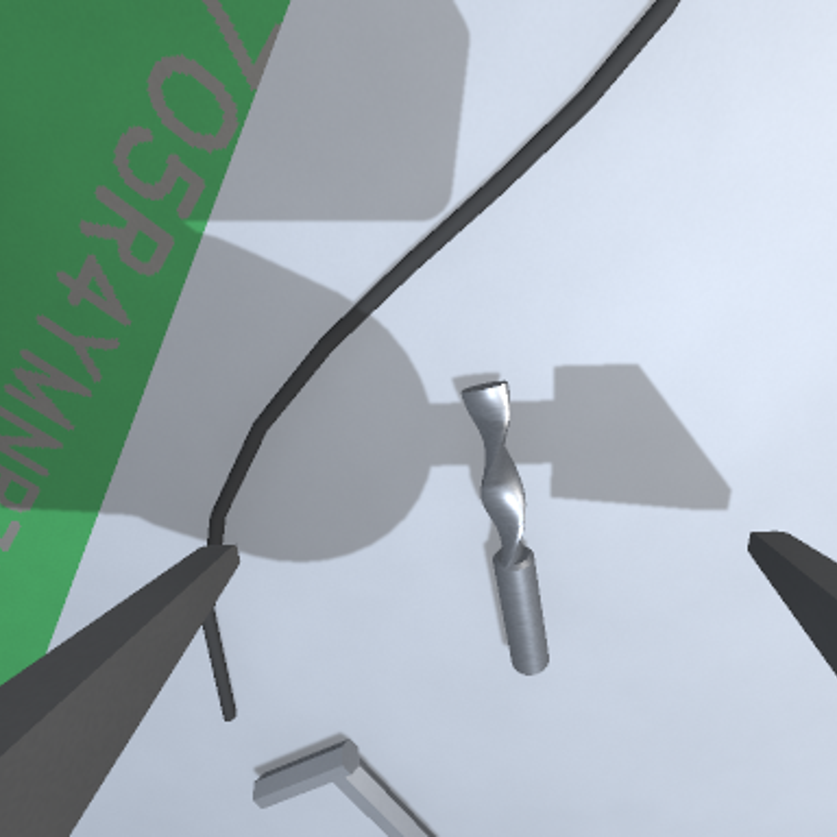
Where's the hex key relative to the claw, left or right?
Left, no doubt.
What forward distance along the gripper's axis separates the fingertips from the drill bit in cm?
0.5cm or so.
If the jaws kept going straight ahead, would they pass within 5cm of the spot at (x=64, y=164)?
no
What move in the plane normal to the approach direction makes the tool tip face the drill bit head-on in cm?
Jog 0.4cm right and 0.2cm up.
